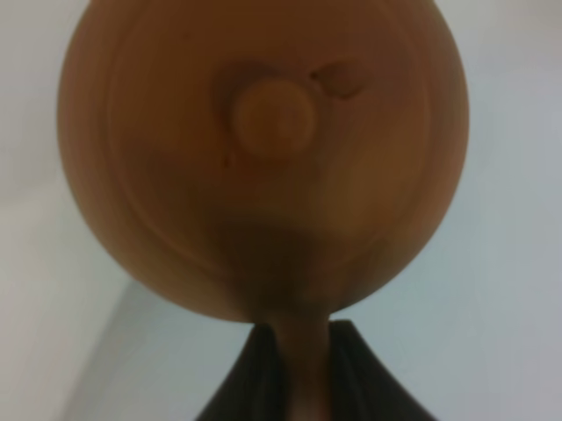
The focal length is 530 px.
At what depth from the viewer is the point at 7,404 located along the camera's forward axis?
283 millimetres

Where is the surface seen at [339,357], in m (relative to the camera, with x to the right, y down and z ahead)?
(0.010, 0.027, 0.099)

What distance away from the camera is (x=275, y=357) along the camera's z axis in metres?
0.100

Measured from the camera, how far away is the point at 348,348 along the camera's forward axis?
101 mm

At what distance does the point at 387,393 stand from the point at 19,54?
0.539ft

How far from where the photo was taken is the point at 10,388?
0.924 ft

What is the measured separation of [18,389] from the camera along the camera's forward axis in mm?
282

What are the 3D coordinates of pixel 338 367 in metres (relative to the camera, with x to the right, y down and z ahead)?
(0.010, 0.029, 0.098)

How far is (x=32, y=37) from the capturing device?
180mm

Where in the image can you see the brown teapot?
(263, 158)

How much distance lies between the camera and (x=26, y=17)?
175 millimetres

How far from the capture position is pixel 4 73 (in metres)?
0.182
